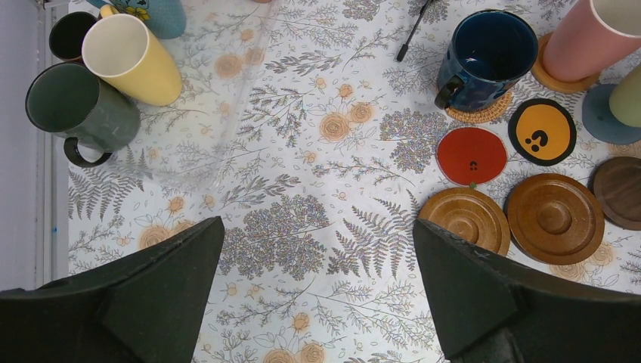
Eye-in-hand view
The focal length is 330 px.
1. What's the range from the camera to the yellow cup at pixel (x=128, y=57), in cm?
41.3
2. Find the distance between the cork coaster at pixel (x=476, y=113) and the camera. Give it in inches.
16.6
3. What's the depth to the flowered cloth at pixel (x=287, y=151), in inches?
17.1
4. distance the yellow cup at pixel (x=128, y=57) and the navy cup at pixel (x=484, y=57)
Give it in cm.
45.5
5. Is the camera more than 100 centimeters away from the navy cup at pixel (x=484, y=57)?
No.
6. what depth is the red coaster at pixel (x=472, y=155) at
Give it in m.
0.413
